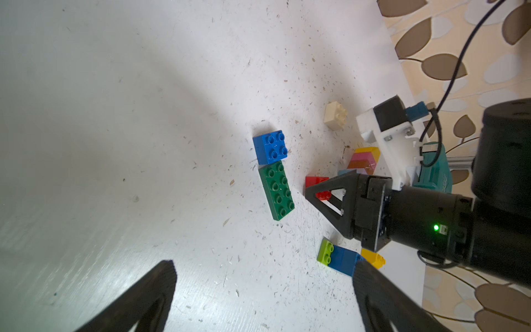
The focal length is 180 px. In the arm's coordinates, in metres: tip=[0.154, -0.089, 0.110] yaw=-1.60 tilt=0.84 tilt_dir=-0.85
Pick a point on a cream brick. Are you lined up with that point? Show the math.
Cream brick: at (335, 116)
Going straight down, the gripper lands at: (196, 228)
Error right in the image: about 0.206 m
Error up in the image: about 0.136 m
Image right, in the arm's axes = (cos(yaw), sin(yaw)) = (cos(-1.60), sin(-1.60)) = (-0.029, -1.000)
Image up, in the arm's axes = (-sin(yaw), cos(yaw)) = (1.000, -0.029)
Move = error right * image right + error up * image up = 0.206 * (-0.029, -1.000) + 0.136 * (1.000, -0.029) = (0.130, -0.210) m
Target = tip + move = (0.154, -0.089) + (0.130, -0.210) = (0.284, -0.299) m
Length of the move = sqrt(0.130^2 + (-0.210)^2) = 0.247 m
Lined up (within 0.02 m)? 0.247 >= 0.02, so no
